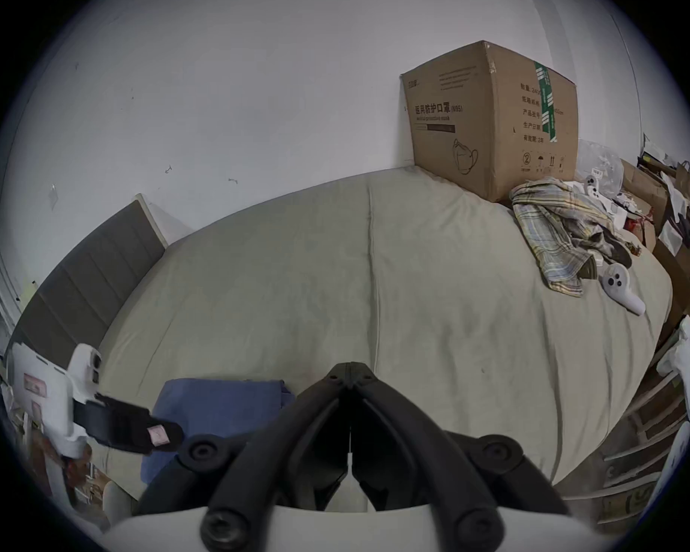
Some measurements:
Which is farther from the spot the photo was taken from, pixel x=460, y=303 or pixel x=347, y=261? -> Pixel x=347, y=261
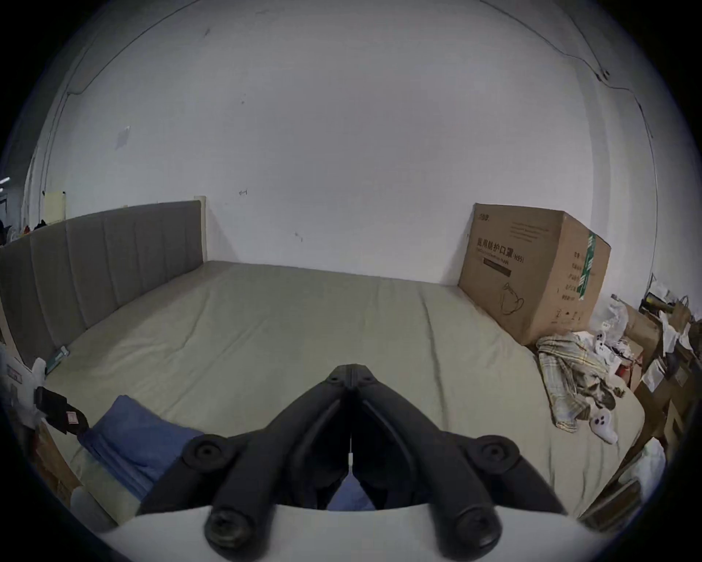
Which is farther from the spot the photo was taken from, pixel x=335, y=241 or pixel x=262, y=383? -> Pixel x=335, y=241
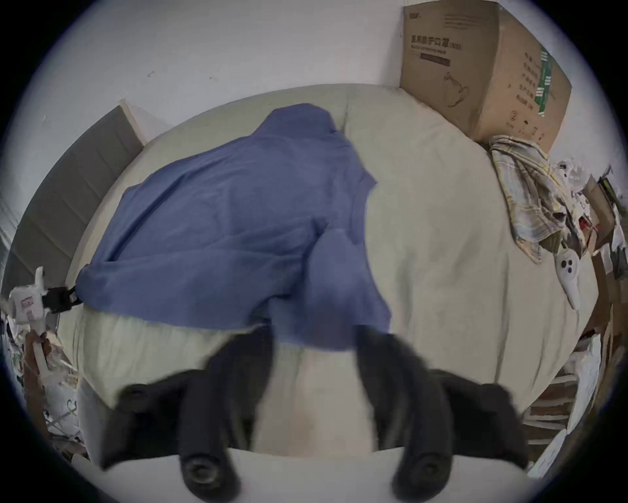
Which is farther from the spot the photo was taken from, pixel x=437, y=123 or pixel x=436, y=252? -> Pixel x=437, y=123
